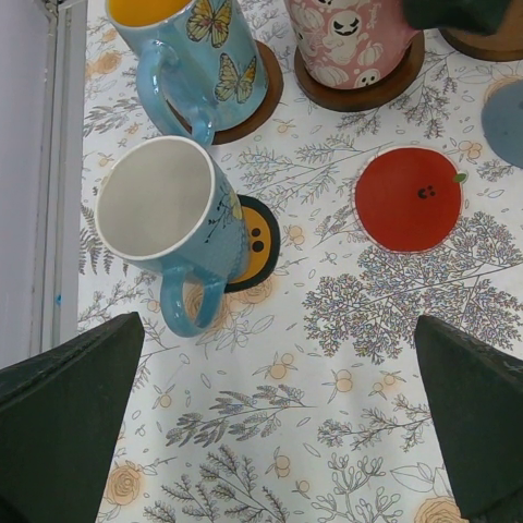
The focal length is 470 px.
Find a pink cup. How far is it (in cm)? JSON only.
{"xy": [353, 33], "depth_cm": 31.9}
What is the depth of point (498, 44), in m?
0.36
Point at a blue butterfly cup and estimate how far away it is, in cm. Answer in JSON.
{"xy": [202, 76], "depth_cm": 33.8}
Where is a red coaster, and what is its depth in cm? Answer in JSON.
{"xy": [408, 190], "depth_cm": 34.9}
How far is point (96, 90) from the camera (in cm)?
48.0
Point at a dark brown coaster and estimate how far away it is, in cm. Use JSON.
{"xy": [343, 100], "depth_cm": 38.0}
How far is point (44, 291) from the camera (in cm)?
44.9
